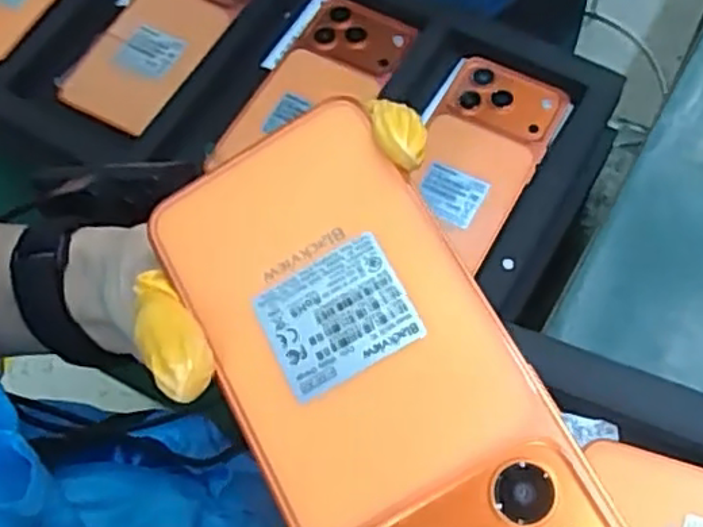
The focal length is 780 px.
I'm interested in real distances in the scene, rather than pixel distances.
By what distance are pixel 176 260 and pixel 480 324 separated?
0.094m

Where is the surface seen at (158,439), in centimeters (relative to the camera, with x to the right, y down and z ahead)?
(-12.4, 11.5, 51.6)

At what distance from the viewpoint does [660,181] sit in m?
0.370

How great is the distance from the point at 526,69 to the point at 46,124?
316 mm

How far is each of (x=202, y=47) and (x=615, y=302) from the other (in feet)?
1.104

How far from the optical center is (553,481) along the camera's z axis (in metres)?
0.191

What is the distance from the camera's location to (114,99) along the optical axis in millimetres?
536

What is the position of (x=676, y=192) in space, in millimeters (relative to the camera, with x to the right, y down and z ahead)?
(157, -34, 368)

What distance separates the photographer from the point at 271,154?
0.242 m

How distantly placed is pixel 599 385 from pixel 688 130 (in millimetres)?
152

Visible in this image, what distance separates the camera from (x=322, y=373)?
0.217 m

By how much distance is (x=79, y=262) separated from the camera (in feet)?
1.012

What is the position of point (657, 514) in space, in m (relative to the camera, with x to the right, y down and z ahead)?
(0.115, 0.094, 0.283)

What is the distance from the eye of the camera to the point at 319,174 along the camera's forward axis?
235 millimetres

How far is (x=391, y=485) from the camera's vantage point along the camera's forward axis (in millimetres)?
204

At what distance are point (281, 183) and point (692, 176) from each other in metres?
0.229

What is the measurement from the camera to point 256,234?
236 mm
